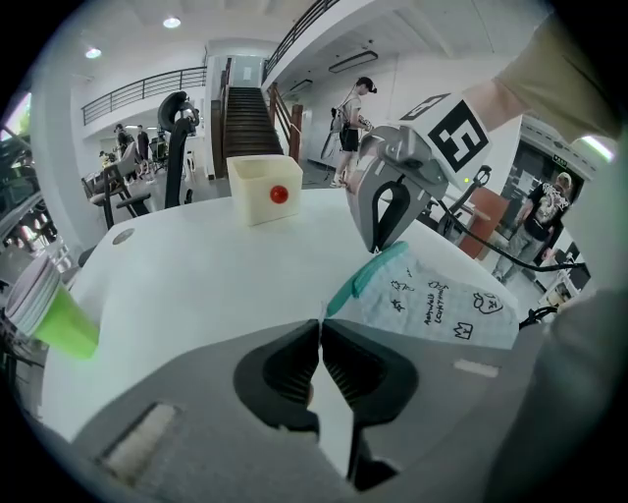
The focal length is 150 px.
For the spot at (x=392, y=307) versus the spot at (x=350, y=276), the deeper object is the spot at (x=350, y=276).
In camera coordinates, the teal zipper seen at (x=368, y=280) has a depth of 0.153 meters.
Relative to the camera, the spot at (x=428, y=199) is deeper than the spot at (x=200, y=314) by 0.038 meters.
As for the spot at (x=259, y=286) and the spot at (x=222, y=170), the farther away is the spot at (x=222, y=170).
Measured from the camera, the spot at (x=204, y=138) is 1.610 meters away.
